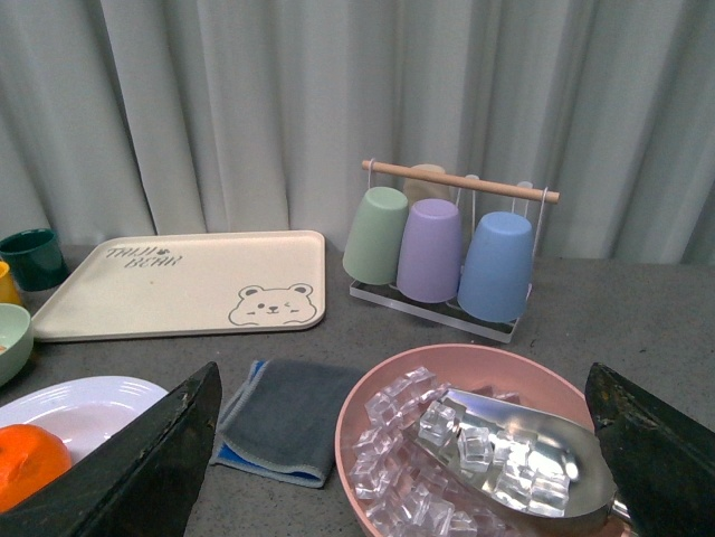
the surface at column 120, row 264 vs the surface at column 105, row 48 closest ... the surface at column 105, row 48
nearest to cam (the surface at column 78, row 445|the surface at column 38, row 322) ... the surface at column 78, row 445
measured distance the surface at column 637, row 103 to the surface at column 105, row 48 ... 75 centimetres
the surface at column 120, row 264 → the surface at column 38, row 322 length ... 16 centimetres
